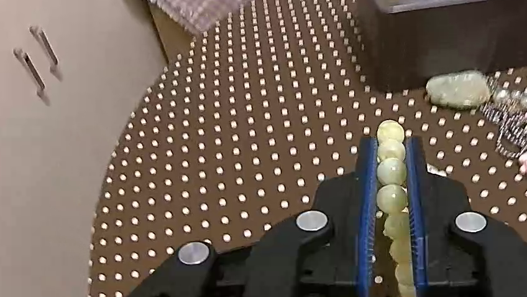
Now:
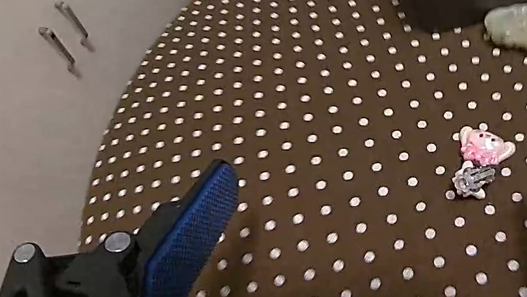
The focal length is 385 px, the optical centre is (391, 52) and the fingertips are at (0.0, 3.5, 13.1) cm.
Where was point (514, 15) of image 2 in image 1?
[449, 82]
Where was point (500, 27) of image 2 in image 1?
[438, 91]
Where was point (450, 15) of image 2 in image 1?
[400, 79]
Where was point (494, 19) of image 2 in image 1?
[434, 85]
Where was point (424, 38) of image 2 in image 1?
[380, 97]
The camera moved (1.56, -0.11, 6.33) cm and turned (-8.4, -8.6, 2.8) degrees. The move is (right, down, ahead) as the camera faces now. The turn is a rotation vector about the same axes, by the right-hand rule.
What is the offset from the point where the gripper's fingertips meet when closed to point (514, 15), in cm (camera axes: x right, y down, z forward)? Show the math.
In image 1: (449, 82)
Lens distortion: small
Without the rotation = (449, 82) rotated by (8.4, 8.6, -2.8) degrees = (510, 21)
Disparity in y = 21 - 15 = 6 px, too small to triangulate
Depth by eye ≈ 18.5 cm
Right of the camera ≈ 6.2 cm
Down from the camera ≈ -1.8 cm
Offset = (right, down, depth) - fingertips = (6.2, -1.8, 18.5) - (0.0, 3.5, 13.1) = (6.2, -5.3, 5.4) cm
If I closed now, would that point be between the fingertips? no
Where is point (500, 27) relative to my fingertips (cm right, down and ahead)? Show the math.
In image 1: (438, 91)
Lens distortion: small
Without the rotation = (438, 91) rotated by (8.4, 8.6, -2.8) degrees = (499, 31)
Disparity in y = 31 - 27 = 4 px, too small to triangulate
Depth by eye ≈ 18.1 cm
Right of the camera ≈ 5.3 cm
Down from the camera ≈ -1.2 cm
Offset = (right, down, depth) - fingertips = (5.3, -1.2, 18.1) - (0.0, 3.5, 13.1) = (5.3, -4.7, 5.0) cm
If I closed now, would that point be between the fingertips? no
